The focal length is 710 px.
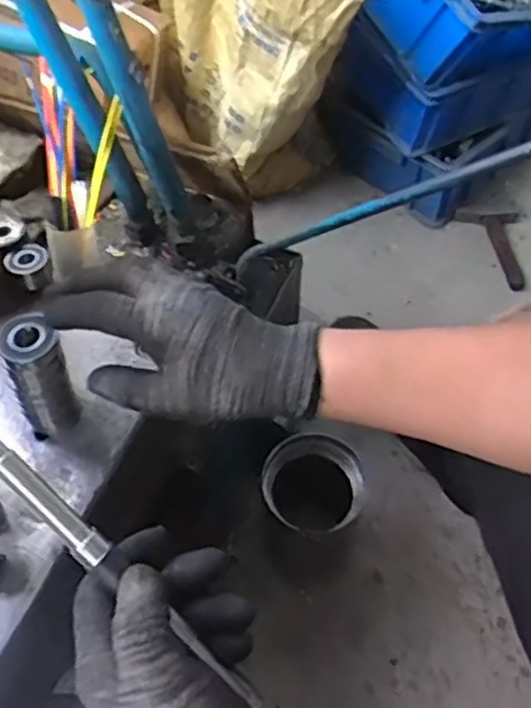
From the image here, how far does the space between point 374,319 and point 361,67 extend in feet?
1.427

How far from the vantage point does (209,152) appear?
739 mm

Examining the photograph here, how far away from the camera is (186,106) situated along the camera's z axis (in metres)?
1.196

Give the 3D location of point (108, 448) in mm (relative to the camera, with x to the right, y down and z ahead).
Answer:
(-118, 70, 547)

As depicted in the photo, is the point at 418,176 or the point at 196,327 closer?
the point at 196,327

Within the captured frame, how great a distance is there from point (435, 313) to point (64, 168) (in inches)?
28.97

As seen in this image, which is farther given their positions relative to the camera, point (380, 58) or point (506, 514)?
point (380, 58)

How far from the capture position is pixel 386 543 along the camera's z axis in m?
0.958

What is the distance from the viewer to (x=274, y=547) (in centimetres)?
92.7

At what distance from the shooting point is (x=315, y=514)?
3.193 ft

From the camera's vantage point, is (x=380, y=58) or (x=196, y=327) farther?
(x=380, y=58)

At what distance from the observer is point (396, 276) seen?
4.032 feet

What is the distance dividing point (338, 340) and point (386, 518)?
569 millimetres

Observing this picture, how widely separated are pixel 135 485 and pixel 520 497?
0.522 meters

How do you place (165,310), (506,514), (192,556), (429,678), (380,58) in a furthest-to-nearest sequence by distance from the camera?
1. (380,58)
2. (429,678)
3. (506,514)
4. (165,310)
5. (192,556)

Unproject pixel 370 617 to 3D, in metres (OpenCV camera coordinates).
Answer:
(0.133, 0.327, 0.912)

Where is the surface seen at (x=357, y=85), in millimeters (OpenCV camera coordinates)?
(164, -480, 1219)

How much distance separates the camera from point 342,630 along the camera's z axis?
90.3 centimetres

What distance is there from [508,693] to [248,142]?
0.851 metres

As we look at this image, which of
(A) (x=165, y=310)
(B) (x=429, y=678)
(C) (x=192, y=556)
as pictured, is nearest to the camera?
(C) (x=192, y=556)

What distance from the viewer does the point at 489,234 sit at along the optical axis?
128.3 centimetres

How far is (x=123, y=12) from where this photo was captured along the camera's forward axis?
1066mm

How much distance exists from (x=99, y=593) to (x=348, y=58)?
1052mm
